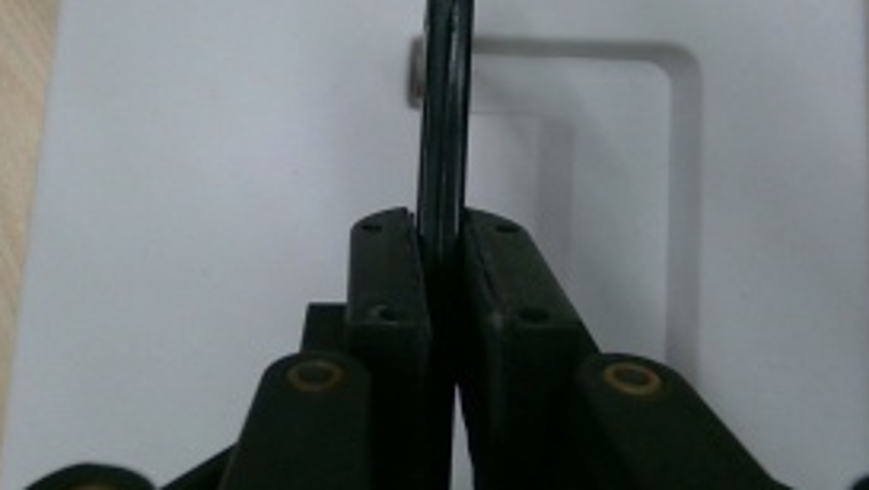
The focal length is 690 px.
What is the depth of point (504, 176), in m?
0.167
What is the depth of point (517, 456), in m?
0.073
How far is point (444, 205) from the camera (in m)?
0.100
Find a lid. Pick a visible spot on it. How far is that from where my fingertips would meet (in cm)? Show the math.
Where the fingertips would meet: pixel (416, 253), depth ≈ 11.2 cm
Lid: pixel (230, 151), depth ≈ 17.3 cm
Ahead = object depth − fingertip depth = 17.3 − 11.2 = 6.1 cm
Right of the fingertips ≈ -4.1 cm
Down from the fingertips ≈ -2.2 cm
Total distance = √(ahead² + right² + down²) = √(6.1² + (-4.1)² + (-2.2)²) = 7.7 cm
